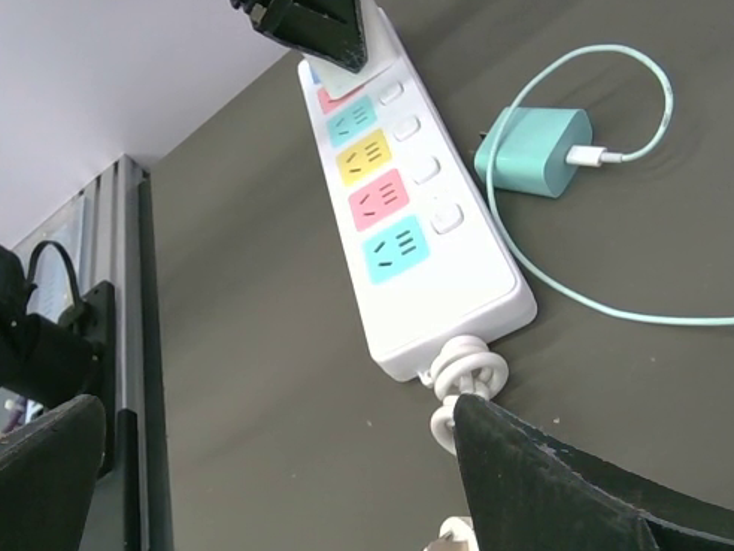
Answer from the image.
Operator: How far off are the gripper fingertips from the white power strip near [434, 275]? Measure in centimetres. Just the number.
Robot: 16.2
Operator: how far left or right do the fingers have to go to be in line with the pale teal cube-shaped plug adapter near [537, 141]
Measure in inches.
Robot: right by 5.0
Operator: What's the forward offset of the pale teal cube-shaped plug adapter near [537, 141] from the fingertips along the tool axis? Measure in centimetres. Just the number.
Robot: 17.9
